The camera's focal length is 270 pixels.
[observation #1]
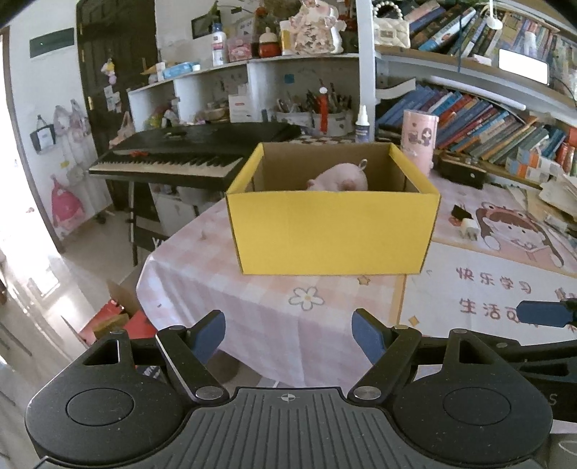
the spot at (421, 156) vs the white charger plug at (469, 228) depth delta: 17.3 cm
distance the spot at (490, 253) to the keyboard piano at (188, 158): 80.3 cm
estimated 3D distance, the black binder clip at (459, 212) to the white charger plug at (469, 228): 7.1 cm
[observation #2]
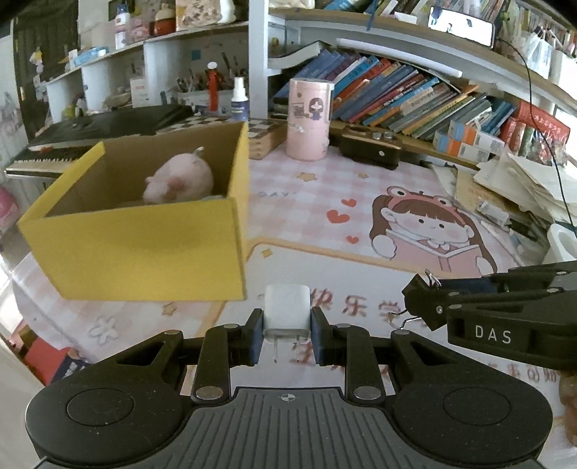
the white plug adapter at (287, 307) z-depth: 14.0 cm
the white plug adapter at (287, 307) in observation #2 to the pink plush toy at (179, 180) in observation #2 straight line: 24.4 cm
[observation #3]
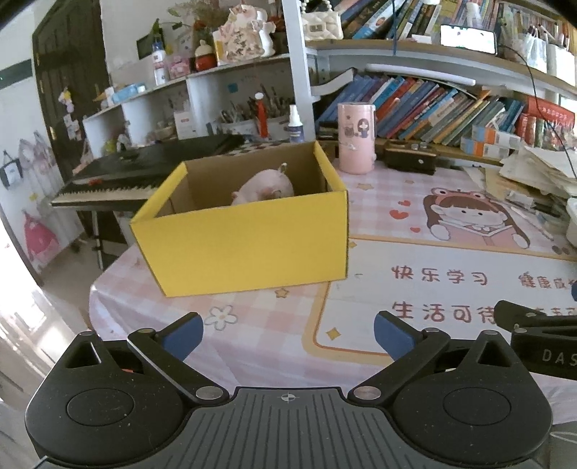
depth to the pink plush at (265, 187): 39.0 cm
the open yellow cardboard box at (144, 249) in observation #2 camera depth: 20.3 cm
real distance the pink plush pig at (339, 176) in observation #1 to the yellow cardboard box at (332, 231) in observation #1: 15.1 cm
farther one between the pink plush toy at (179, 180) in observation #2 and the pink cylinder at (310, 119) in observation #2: the pink cylinder
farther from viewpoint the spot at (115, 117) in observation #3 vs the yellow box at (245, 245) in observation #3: the spot at (115, 117) in observation #3
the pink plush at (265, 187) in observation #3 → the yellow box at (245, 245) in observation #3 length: 13.8 cm
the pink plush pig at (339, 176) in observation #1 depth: 41.0 cm
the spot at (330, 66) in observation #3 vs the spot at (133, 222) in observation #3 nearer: the spot at (133, 222) in observation #3
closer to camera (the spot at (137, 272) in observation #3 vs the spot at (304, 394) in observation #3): the spot at (304, 394) in observation #3
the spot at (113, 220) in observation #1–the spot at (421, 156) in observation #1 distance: 247.0 cm
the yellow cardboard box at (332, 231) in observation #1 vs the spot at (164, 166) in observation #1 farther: the spot at (164, 166) in observation #1
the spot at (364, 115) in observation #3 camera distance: 51.1 cm
